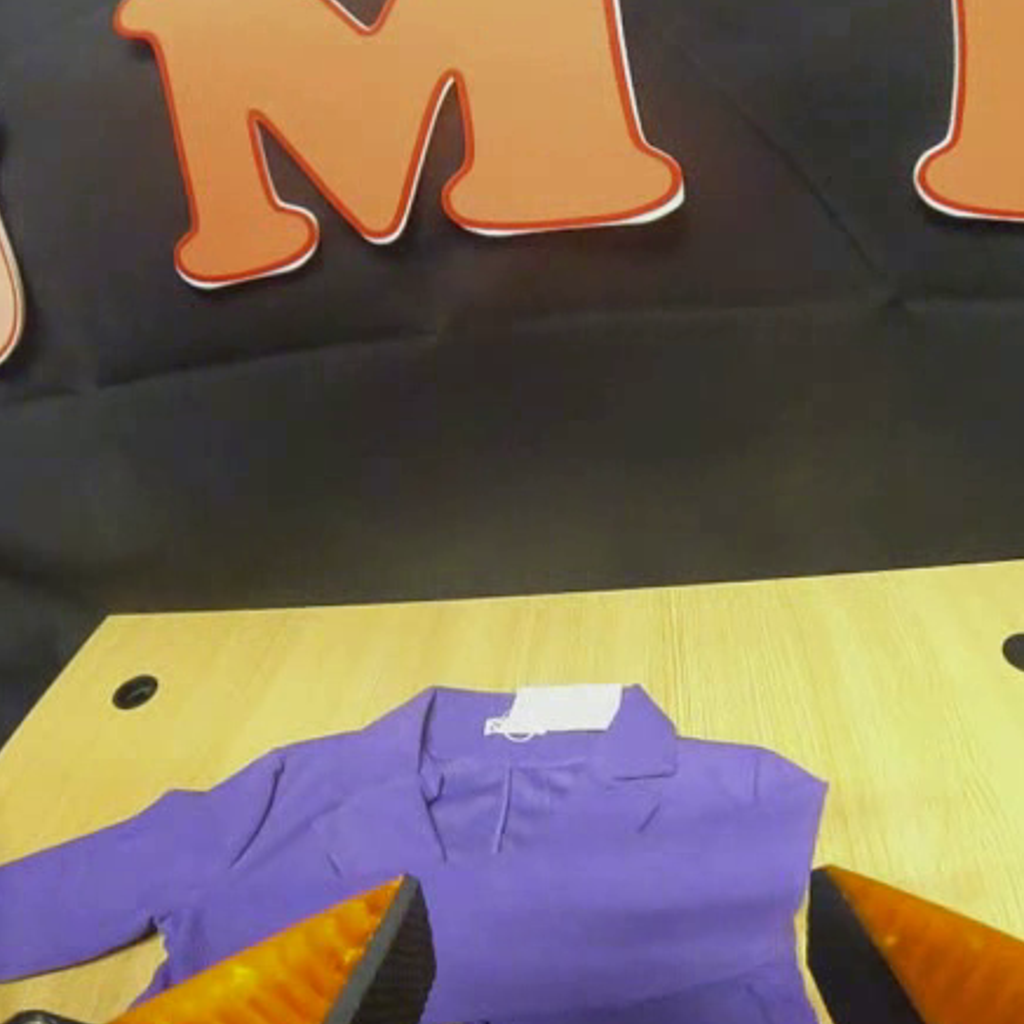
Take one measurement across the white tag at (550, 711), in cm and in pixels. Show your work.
Actual span ≈ 9.0 cm
Edge pixels: (502, 714), (617, 708)
Span in pixels = √((617 - 502)² + (714 - 708)²) = 115 px
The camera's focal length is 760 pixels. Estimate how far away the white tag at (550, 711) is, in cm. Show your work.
Distance from the camera = focal length × actual span / span in pixels = 760 × 9.0 / 115 = 59.5 cm
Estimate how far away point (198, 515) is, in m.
0.651
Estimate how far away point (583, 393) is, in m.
0.548
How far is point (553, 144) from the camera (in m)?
0.396
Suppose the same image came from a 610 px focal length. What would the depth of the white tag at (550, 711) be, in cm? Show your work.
Distance from the camera = focal length × actual span / span in pixels = 610 × 9.0 / 115 = 47.7 cm
